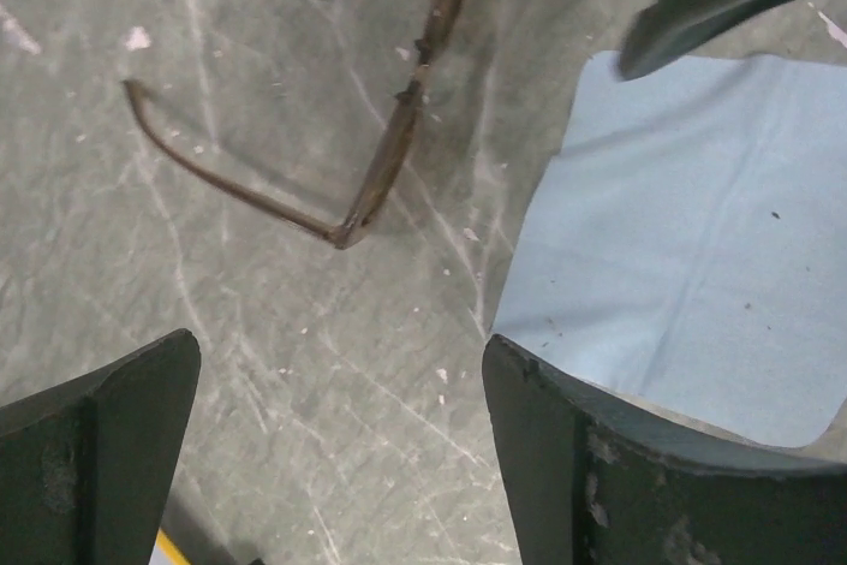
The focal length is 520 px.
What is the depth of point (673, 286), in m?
0.207
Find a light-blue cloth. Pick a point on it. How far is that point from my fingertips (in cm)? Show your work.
Where the fingertips would meet: at (337, 340), depth: about 14.9 cm
Light-blue cloth: at (687, 291), depth: about 20.6 cm
Forward = object depth - fingertip depth = 20.6 - 14.9 = 5.7 cm
Right of the fingertips: about 13.8 cm
Down from the fingertips: about -1.3 cm
Distance = sqrt(forward^2 + right^2 + down^2) = sqrt(5.7^2 + 13.8^2 + (-1.3)^2) = 15.0 cm
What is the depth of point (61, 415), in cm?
8.4
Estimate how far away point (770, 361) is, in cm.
20.2
